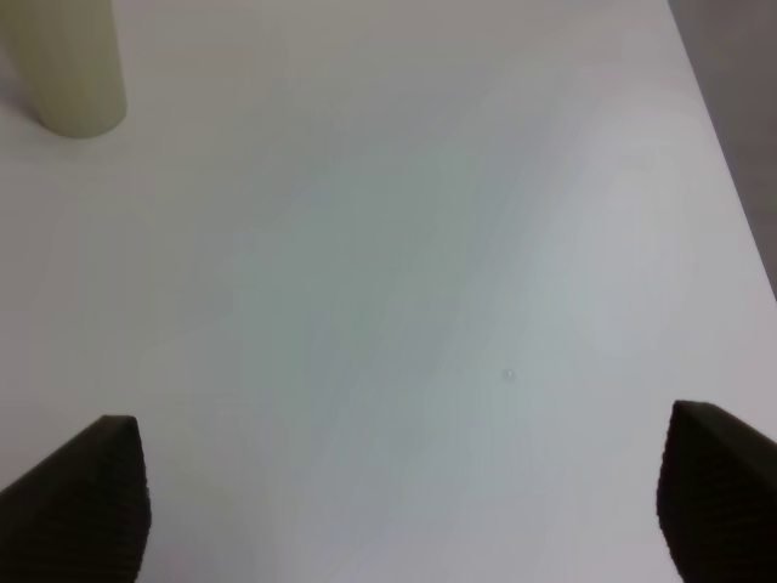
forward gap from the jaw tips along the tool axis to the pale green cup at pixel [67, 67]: 33.6 centimeters.
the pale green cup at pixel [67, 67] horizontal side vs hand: Left.
